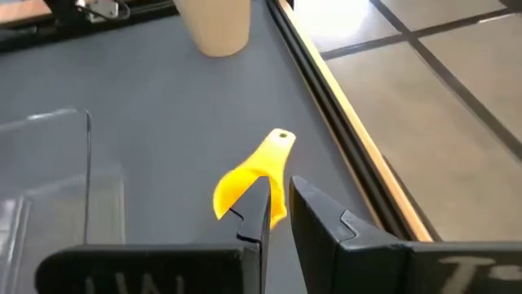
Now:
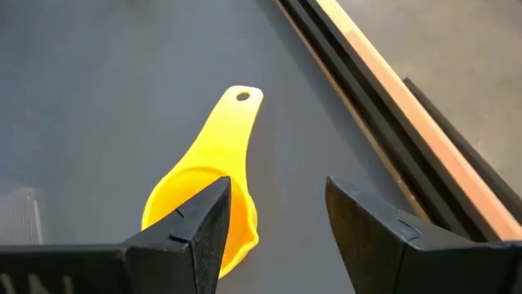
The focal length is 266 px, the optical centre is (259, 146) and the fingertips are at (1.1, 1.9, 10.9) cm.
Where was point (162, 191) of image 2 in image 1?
[229, 180]
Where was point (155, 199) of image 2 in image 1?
[224, 185]
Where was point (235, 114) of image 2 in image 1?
[278, 144]
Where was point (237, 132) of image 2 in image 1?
[279, 154]
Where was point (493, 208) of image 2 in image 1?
[414, 220]
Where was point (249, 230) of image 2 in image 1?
[280, 207]
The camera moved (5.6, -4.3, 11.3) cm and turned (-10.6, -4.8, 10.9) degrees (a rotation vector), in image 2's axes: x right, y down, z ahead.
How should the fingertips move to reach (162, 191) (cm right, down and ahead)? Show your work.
In image 1: (229, 180)
Lens distortion: small
With the camera's turn undone = (229, 180) rotated by (10.6, 4.8, -10.9) degrees = (254, 134)
Parallax in x = 254 - 162 = 92 px
Pixels from centre = 254 - 259 = -5 px
Depth = (focal length × move right - pixels from centre × move ahead) / parallax = (266 × 5.6 - (-5) × 11.3) / 92 = (1489.6 - (-56.5)) / 92 = 1546.1 / 92 = 16.8 cm
Right of the camera = (x - centre x) × depth / focal length = (162 - 259) × 16.8 / 266 = -6.1 cm
Down from the camera = (y - centre y) × depth / focal length = (191 - 146) × 16.8 / 266 = 2.8 cm
From the fingertips = (right, down, depth) - fingertips = (-6.1, 2.8, 16.8) - (1.1, 1.9, 10.9) = (-7.2, 0.9, 5.9) cm
Would the fingertips close on that exact spot? no
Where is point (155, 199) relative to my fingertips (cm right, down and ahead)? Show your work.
In image 1: (224, 185)
Lens distortion: small
With the camera's turn undone = (224, 185) rotated by (10.6, 4.8, -10.9) degrees = (250, 139)
Parallax in x = 250 - 155 = 95 px
Pixels from centre = 250 - 259 = -9 px
Depth = (focal length × move right - pixels from centre × move ahead) / parallax = (266 × 5.6 - (-9) × 11.3) / 95 = (1489.6 - (-101.7)) / 95 = 1591.3 / 95 = 16.8 cm
Right of the camera = (x - centre x) × depth / focal length = (155 - 259) × 16.8 / 266 = -6.6 cm
Down from the camera = (y - centre y) × depth / focal length = (199 - 146) × 16.8 / 266 = 3.3 cm
From the fingertips = (right, down, depth) - fingertips = (-6.6, 3.3, 16.8) - (1.1, 1.9, 10.9) = (-7.7, 1.4, 5.9) cm
Would the fingertips close on that exact spot? no
